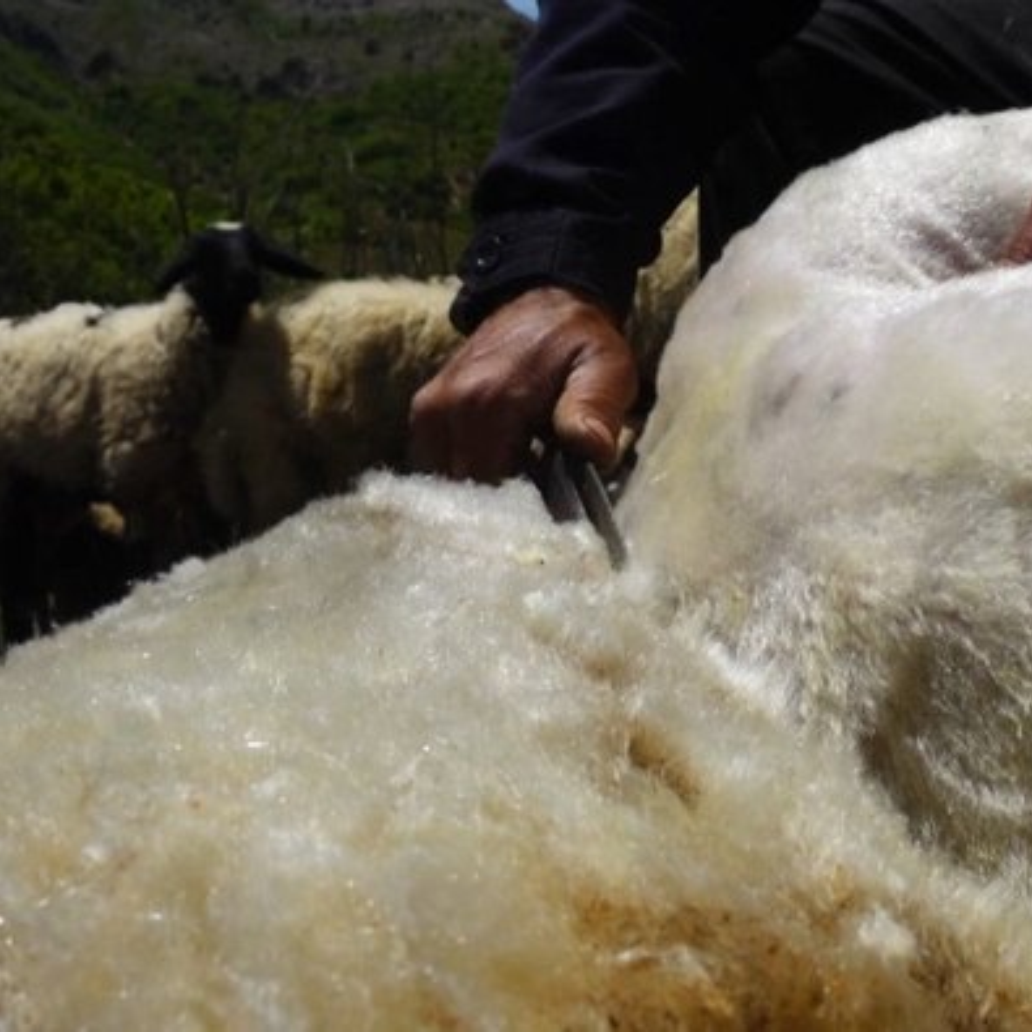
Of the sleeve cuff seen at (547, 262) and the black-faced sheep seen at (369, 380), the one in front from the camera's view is the sleeve cuff.
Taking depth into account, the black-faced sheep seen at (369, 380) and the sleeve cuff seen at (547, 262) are 2234 millimetres apart.
